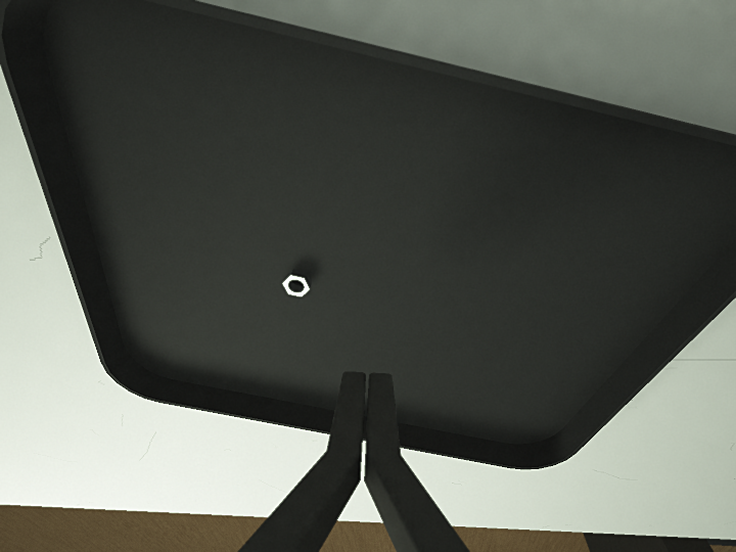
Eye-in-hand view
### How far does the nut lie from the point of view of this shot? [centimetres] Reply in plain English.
Estimated at 14.9 cm.

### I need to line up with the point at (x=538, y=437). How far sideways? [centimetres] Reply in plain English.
9.4 cm to the right, more or less.

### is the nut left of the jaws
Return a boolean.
true

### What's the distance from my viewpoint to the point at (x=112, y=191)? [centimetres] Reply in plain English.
13.2 cm from the camera.

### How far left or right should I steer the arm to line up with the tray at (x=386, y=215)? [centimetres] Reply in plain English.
That's 0.6 cm to the right.

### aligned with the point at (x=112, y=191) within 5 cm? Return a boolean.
false

